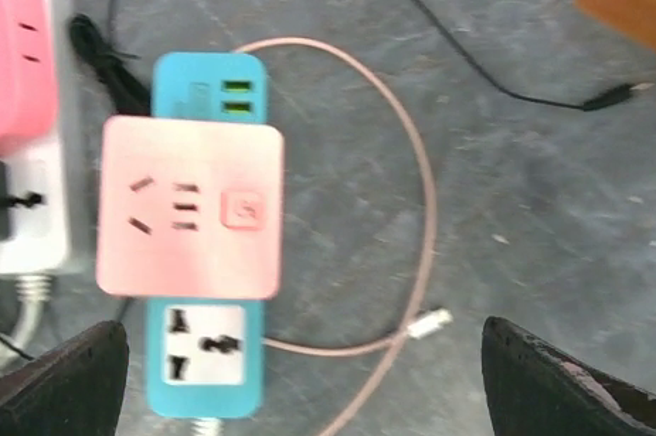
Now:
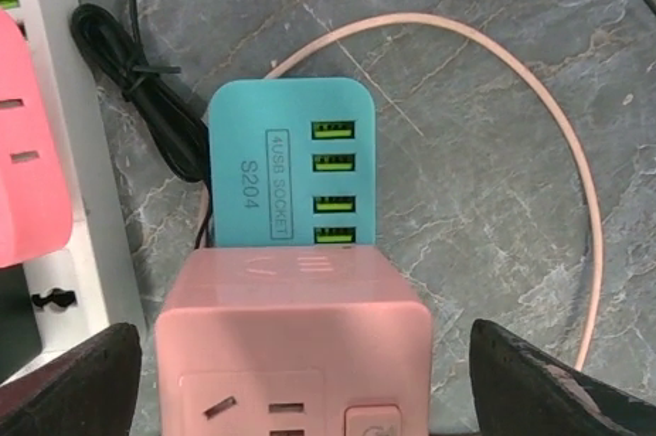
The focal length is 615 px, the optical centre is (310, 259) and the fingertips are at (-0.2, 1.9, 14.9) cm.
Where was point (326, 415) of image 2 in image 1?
[213, 195]
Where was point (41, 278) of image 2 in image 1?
[19, 181]
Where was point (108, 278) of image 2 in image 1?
[68, 191]
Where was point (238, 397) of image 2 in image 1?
[154, 177]
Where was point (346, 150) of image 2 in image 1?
[245, 99]
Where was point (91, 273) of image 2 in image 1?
[57, 183]
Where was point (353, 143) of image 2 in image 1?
[250, 95]
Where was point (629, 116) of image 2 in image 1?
[445, 110]
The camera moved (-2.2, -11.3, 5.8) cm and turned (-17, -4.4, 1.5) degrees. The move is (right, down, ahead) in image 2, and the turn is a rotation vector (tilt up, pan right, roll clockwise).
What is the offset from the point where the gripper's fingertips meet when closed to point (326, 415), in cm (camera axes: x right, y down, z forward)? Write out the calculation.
In image 1: (213, 195)
Lens distortion: small
With the camera's turn undone = (213, 195) rotated by (17, 4.4, -1.5) degrees = (251, 2)
Disparity in y = 2 - 415 = -413 px
Pixels from centre = 2 - 259 = -257 px
Depth = (focal length * move down - pixels from centre * move ahead) / disparity = (615 * (-11.3) - (-257) * 5.8) / (-413) = (-6949.5 - (-1490.6)) / (-413) = -5458.9 / (-413) = 13.2 cm
Right of the camera = (x - centre x) * depth / focal length = (326 - 310) * 13.2 / 615 = 0.3 cm
Down from the camera = (y - centre y) * depth / focal length = (415 - 259) * 13.2 / 615 = 3.3 cm
Offset = (right, down, depth) - fingertips = (0.3, 3.3, 13.2) - (-0.2, 1.9, 14.9) = (0.5, 1.4, -1.7) cm
Between the fingers? yes
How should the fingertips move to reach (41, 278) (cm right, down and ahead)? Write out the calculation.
In image 1: (19, 181)
Lens distortion: small
With the camera's turn undone = (19, 181) rotated by (17, 4.4, -1.5) degrees = (49, -4)
Disparity in y = -4 - 278 = -282 px
Pixels from centre = -4 - 259 = -263 px
Depth = (focal length * move down - pixels from centre * move ahead) / disparity = (615 * (-11.3) - (-263) * 5.8) / (-282) = (-6949.5 - (-1525.4)) / (-282) = -5424.1 / (-282) = 19.2 cm
Right of the camera = (x - centre x) * depth / focal length = (41 - 310) * 19.2 / 615 = -8.4 cm
Down from the camera = (y - centre y) * depth / focal length = (278 - 259) * 19.2 / 615 = 0.6 cm
Offset = (right, down, depth) - fingertips = (-8.4, 0.6, 19.2) - (-0.2, 1.9, 14.9) = (-8.2, -1.3, 4.3) cm
Between the fingers? no
